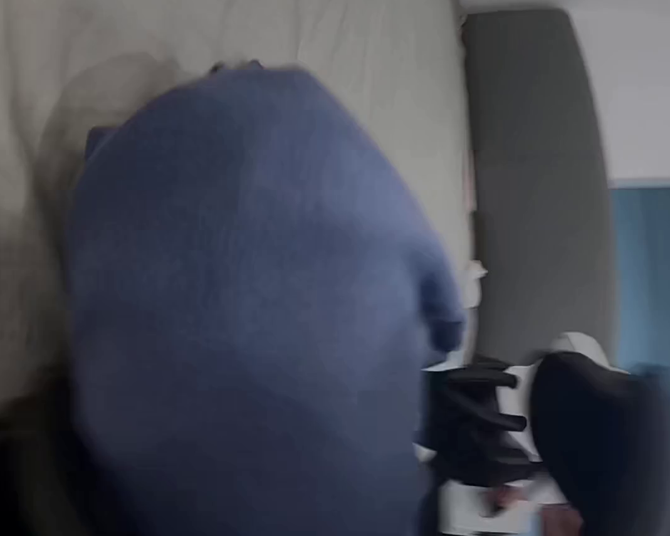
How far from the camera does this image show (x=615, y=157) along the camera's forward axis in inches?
38.70

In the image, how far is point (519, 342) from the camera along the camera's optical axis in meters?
1.019

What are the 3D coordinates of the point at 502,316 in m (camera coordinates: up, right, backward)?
(-0.173, 0.524, -1.051)

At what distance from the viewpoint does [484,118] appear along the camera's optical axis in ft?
3.722

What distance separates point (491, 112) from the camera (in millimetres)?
1127

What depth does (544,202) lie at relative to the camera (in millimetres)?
1027

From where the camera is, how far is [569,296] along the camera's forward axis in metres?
0.968

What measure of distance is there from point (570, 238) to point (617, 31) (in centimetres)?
102.0

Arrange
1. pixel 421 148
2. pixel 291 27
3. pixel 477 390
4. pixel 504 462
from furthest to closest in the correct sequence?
pixel 421 148 > pixel 477 390 > pixel 504 462 > pixel 291 27

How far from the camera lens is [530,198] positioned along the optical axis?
1.048m

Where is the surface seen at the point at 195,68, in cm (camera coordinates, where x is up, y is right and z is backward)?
(5.1, -3.8, -8.0)

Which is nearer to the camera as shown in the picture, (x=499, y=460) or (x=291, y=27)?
(x=291, y=27)

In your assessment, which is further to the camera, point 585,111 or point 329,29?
point 585,111

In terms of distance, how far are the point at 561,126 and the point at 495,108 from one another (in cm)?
25.9

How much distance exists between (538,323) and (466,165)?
21.61 inches

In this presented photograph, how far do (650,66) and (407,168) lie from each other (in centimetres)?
154.8

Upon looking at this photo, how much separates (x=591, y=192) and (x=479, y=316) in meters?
0.562

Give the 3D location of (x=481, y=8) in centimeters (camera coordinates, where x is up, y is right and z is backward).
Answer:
(111.3, 64.7, -117.5)

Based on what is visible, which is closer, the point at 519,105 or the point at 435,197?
the point at 435,197

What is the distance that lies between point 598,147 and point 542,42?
507 mm

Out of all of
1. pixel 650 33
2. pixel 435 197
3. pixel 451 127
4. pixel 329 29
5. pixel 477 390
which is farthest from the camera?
pixel 650 33

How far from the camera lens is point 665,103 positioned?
2.896ft

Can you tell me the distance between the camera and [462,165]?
2.794 feet
